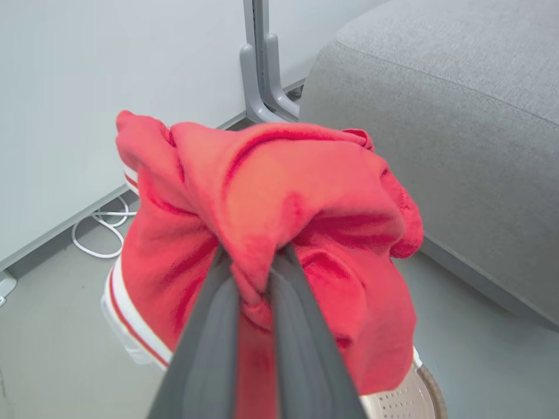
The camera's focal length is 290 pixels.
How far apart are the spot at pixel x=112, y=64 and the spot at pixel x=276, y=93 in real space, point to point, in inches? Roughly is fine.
Estimated: 17 inches.
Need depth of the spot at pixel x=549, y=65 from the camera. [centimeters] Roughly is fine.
That's 31 centimeters.
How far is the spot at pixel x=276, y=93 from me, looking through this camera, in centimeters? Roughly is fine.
Around 78 centimeters.
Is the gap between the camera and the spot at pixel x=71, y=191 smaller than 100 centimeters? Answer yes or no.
Yes.
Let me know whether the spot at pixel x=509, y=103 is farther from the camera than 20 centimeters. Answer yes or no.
Yes.
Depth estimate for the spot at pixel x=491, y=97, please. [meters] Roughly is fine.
The depth is 0.32 meters.
